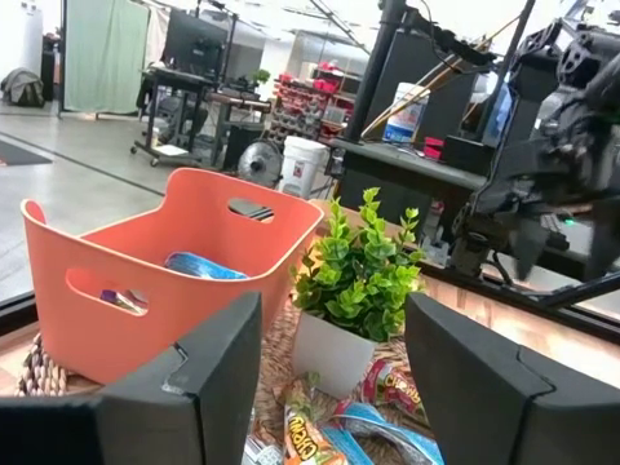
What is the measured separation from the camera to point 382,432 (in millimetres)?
303

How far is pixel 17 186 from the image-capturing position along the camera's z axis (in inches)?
86.73

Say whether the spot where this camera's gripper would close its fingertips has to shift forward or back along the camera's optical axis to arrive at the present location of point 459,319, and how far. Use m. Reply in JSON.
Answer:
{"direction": "back", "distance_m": 0.022}

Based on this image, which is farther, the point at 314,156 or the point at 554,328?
the point at 314,156

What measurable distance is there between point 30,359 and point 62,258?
0.10 meters

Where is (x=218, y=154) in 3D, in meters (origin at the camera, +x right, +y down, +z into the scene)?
(-0.782, -0.668, 3.560)

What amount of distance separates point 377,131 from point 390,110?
2.96 inches

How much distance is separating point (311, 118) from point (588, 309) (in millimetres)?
3138

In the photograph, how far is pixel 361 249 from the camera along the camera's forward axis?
319 mm

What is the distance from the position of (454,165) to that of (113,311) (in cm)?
109.7

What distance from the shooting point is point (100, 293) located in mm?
329

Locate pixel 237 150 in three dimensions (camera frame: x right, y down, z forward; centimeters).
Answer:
(-64.4, -72.0, 366.3)

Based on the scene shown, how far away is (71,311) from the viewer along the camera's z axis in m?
0.29

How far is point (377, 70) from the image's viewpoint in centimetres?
107.7

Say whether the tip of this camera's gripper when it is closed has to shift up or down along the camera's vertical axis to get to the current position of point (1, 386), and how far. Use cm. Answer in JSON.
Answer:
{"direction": "down", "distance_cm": 9.4}

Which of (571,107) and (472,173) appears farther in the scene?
(472,173)

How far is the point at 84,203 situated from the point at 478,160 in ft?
6.48

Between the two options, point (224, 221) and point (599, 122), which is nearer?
point (599, 122)

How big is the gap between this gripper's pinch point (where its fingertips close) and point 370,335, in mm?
222

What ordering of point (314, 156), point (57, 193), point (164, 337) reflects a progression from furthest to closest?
point (314, 156)
point (57, 193)
point (164, 337)

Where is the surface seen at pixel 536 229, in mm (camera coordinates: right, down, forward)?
(239, -3, 448)

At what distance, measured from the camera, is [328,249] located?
32.0cm

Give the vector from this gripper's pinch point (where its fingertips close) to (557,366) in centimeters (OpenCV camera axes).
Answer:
(3.3, 0.1, -4.2)

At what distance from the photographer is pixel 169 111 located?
3.70 meters

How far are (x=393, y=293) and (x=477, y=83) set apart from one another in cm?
129.6

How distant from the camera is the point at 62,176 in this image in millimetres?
2444

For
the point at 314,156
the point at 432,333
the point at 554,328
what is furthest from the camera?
the point at 314,156
